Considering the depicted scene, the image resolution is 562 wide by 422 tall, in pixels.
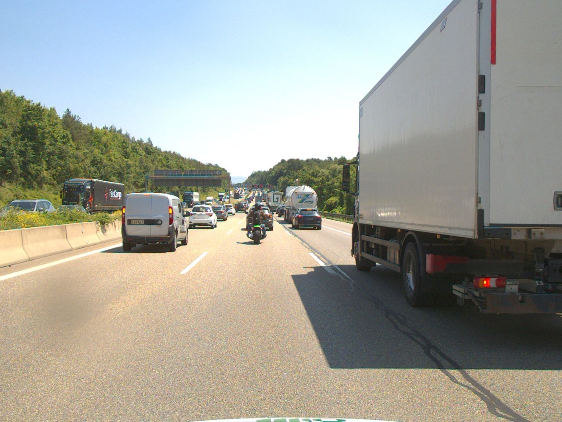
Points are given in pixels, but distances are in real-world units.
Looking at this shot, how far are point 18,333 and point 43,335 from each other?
11.9 inches

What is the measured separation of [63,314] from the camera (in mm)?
7893

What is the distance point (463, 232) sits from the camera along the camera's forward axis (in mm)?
6705

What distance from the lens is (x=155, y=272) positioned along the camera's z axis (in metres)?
13.1

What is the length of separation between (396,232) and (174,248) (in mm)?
9105

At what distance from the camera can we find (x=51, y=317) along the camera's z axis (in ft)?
25.2

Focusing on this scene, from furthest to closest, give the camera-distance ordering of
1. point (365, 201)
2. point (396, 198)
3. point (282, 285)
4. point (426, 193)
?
point (365, 201), point (282, 285), point (396, 198), point (426, 193)

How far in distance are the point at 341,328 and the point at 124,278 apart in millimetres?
6262

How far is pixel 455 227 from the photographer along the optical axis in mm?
6996

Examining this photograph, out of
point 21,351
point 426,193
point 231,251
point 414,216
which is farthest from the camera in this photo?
point 231,251

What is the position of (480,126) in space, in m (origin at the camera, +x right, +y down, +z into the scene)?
(2.16, -0.87, 6.16)

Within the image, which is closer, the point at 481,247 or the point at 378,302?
the point at 481,247

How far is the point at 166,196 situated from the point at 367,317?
37.1ft

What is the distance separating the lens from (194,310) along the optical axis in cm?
832

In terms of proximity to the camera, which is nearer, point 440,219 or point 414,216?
point 440,219

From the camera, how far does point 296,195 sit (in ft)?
167

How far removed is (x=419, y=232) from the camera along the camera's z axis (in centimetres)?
865

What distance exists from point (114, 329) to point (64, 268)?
23.9 ft

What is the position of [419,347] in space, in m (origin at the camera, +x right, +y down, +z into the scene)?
(1.52, 1.43, 6.28)

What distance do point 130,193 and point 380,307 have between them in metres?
11.2

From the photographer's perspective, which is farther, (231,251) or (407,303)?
(231,251)

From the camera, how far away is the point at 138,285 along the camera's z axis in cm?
1076

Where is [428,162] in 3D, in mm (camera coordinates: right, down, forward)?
(2084, -654, 8053)
